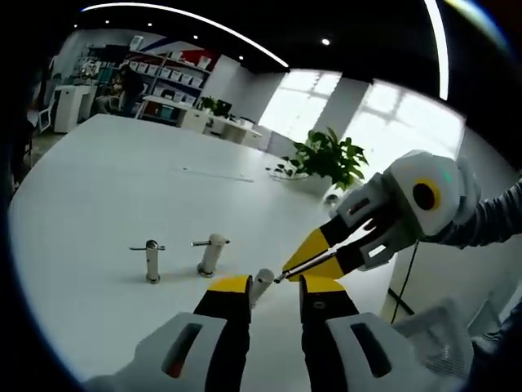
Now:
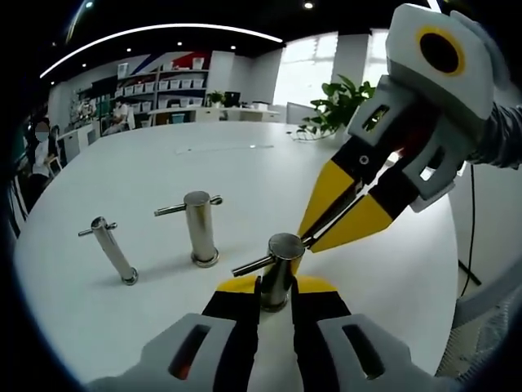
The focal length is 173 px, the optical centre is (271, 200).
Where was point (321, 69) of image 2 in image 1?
[314, 104]
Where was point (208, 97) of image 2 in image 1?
[201, 100]
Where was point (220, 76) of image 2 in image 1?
[219, 82]
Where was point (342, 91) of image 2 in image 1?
[325, 142]
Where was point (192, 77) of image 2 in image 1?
[194, 74]
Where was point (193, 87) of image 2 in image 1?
[191, 85]
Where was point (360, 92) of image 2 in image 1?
[341, 146]
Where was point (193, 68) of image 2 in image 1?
[198, 65]
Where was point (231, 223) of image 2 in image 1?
hidden
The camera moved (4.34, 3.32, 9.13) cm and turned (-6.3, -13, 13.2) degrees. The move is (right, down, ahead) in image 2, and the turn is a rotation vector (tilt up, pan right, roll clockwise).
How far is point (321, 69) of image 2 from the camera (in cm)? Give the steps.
In image 1: (314, 104)
Lens distortion: too large to triangulate
Estimated depth ≈ 251.2 cm
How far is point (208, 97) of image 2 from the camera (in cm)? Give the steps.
In image 1: (201, 100)
Lens distortion: too large to triangulate
Estimated depth ≈ 271.1 cm
